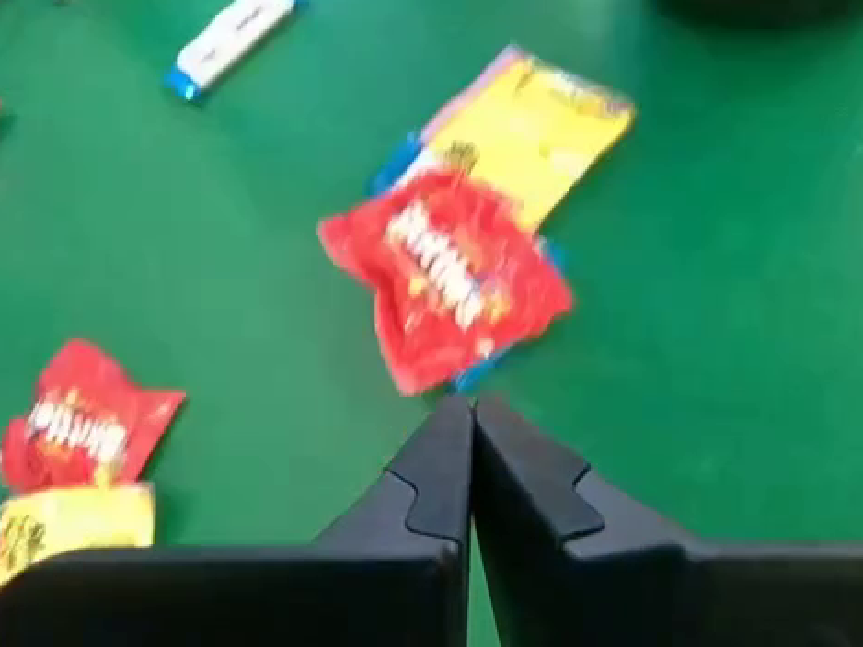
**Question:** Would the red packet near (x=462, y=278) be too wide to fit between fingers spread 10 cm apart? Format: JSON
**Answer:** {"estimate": false}

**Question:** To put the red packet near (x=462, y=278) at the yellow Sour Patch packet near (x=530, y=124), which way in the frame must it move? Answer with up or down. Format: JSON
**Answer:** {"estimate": "up"}

